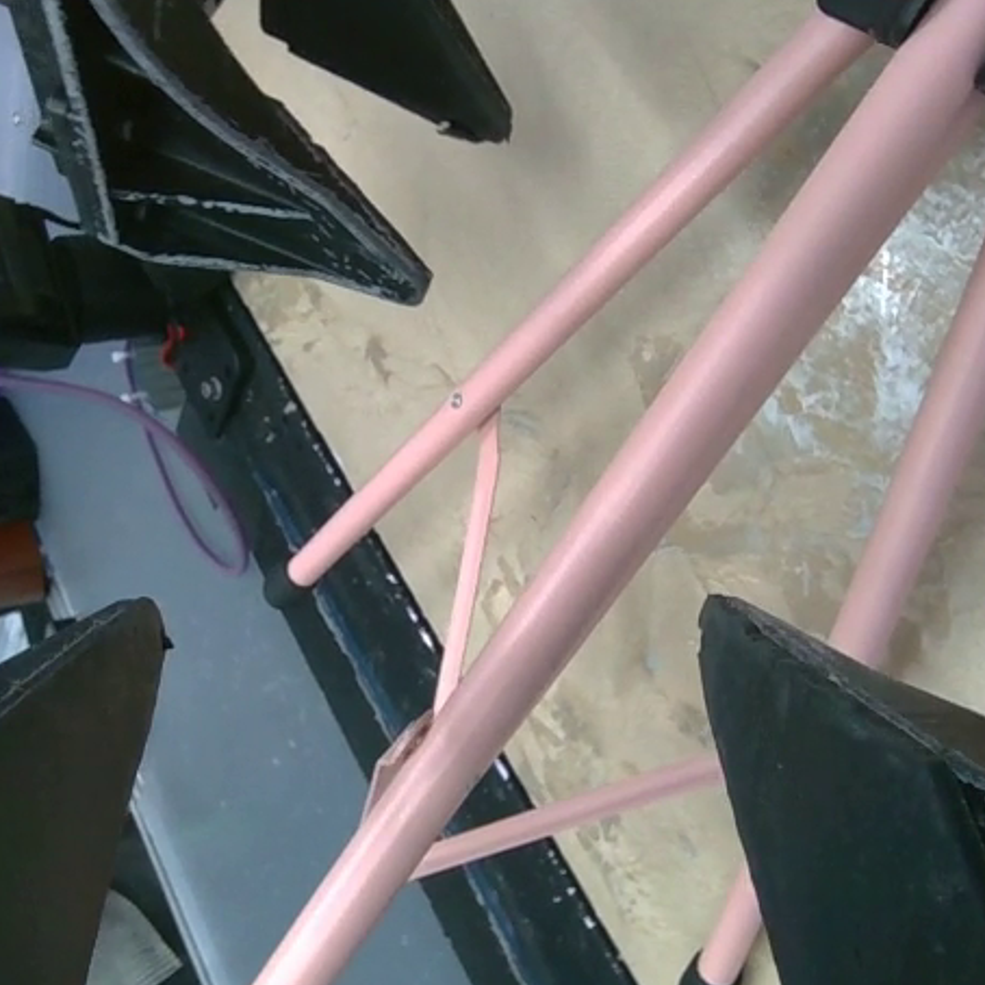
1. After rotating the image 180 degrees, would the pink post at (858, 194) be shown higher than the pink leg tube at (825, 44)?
yes
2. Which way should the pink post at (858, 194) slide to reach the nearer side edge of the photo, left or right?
right
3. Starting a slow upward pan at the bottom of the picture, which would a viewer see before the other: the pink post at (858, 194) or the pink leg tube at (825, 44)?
the pink post
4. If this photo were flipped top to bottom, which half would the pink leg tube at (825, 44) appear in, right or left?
right
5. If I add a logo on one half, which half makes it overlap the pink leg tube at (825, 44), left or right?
right
